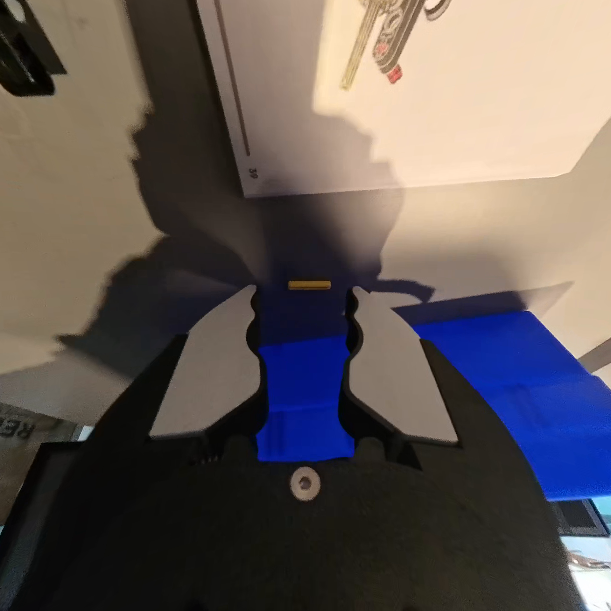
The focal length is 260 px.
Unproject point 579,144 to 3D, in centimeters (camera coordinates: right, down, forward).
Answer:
(9.8, -5.8, 9.2)

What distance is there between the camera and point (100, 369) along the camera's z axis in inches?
8.31

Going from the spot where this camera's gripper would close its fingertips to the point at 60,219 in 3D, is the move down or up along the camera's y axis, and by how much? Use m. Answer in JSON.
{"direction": "up", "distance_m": 0.027}

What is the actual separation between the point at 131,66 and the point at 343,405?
113mm

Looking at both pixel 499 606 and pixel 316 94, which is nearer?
pixel 499 606

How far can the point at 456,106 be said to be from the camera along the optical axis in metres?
0.081

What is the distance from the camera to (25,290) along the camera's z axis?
13.5 centimetres

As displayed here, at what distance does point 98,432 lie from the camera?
6.1cm

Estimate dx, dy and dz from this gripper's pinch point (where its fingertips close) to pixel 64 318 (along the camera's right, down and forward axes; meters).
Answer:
(-0.146, 0.016, 0.011)

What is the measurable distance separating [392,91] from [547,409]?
156mm

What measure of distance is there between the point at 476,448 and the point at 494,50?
10.6 centimetres

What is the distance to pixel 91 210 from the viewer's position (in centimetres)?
10.3

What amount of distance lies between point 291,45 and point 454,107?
5.3 centimetres

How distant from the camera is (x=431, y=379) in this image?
0.078m

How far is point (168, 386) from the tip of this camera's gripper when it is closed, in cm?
8.7

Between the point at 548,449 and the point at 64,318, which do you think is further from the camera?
the point at 64,318

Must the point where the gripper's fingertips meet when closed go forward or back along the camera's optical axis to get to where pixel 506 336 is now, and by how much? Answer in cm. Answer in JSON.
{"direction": "forward", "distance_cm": 1.9}

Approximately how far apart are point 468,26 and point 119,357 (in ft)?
0.833

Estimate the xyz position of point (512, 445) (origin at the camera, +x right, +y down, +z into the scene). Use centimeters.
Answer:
(5.0, 3.3, 6.1)

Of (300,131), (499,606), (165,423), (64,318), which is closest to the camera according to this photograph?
(499,606)

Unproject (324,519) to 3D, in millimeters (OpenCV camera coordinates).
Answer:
(3, 38, 45)

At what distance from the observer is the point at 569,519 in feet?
3.424

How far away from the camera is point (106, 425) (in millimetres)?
63

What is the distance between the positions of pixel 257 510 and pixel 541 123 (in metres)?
0.138

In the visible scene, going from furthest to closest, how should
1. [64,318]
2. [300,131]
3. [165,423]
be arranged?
[64,318], [300,131], [165,423]

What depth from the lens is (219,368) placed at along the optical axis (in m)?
0.079
